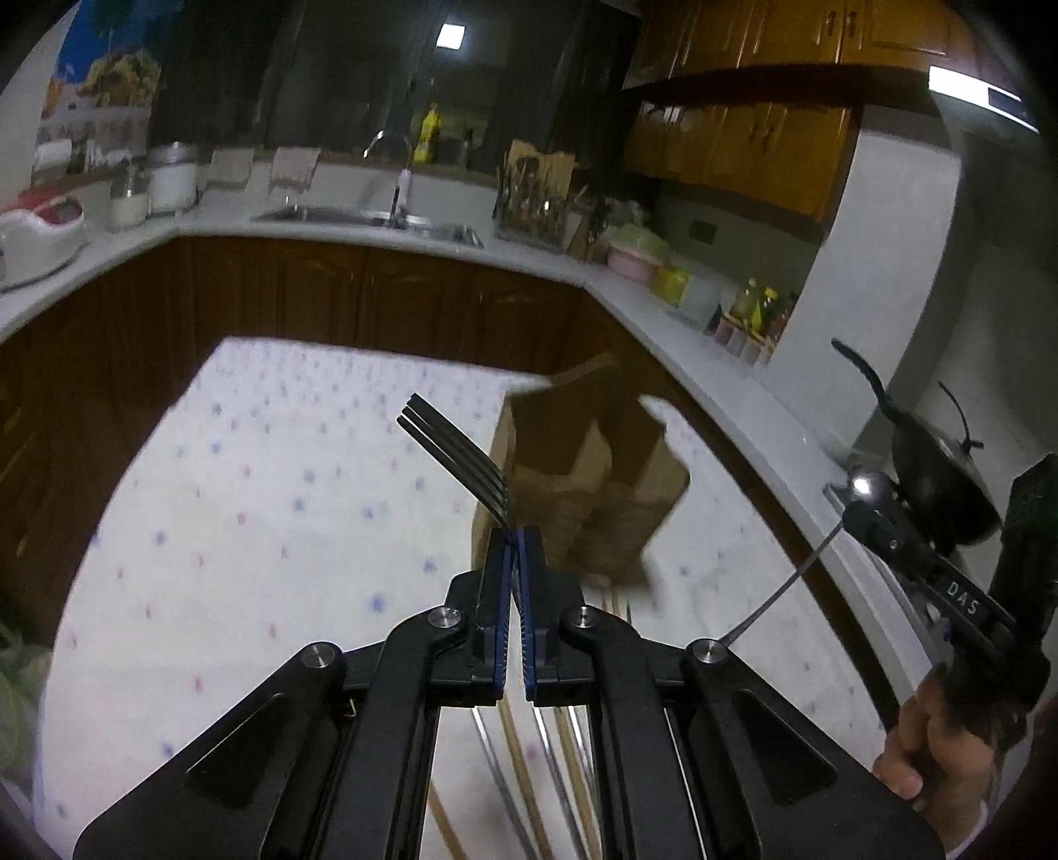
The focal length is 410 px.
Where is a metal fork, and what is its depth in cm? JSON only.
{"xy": [457, 456], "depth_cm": 11.5}
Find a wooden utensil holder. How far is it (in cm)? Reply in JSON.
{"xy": [582, 489], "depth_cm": 28.0}
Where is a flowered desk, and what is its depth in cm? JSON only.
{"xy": [265, 530], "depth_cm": 29.6}
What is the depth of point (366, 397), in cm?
49.2
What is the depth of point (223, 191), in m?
1.22
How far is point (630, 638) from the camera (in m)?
0.07
